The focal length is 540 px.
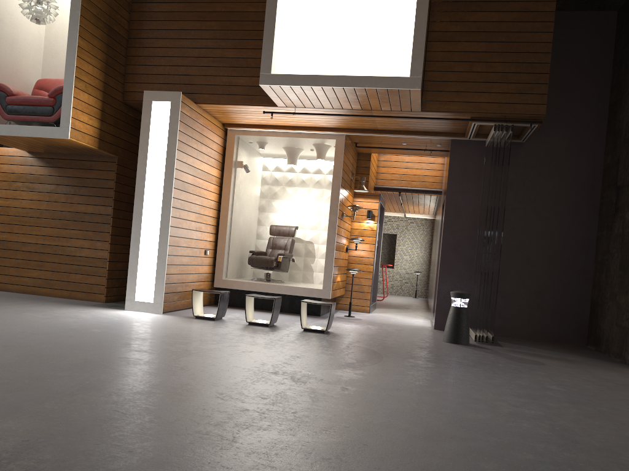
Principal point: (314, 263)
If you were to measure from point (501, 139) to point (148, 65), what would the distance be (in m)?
5.29

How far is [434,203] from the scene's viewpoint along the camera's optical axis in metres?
12.9

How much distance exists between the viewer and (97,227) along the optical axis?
325 inches

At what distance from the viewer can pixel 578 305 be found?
325 inches

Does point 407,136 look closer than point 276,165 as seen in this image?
Yes

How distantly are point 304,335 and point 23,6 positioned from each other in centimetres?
590

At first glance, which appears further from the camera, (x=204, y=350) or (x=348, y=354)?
(x=348, y=354)

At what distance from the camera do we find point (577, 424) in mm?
3646

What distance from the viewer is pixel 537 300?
8.36 m

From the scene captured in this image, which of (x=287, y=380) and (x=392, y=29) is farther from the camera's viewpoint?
(x=392, y=29)

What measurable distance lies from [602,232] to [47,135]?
25.7 feet

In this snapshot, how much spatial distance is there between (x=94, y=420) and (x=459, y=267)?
22.1ft

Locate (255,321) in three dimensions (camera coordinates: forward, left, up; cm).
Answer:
(732, 79, -79)

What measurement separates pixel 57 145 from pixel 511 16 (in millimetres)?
6440

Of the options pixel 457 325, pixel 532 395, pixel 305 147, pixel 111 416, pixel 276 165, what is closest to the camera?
pixel 111 416

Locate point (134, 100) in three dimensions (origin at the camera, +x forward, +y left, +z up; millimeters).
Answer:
(8165, 2696, 2441)

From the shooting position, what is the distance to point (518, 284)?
8.42 meters

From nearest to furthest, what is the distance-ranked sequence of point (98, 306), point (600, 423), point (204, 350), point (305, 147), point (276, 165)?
point (600, 423) < point (204, 350) < point (98, 306) < point (305, 147) < point (276, 165)

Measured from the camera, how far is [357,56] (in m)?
8.31

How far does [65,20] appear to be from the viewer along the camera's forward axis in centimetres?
845

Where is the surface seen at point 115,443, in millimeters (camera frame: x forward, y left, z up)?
(2549, 934, -849)

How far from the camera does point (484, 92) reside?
23.6 feet

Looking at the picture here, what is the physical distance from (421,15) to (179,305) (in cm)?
509
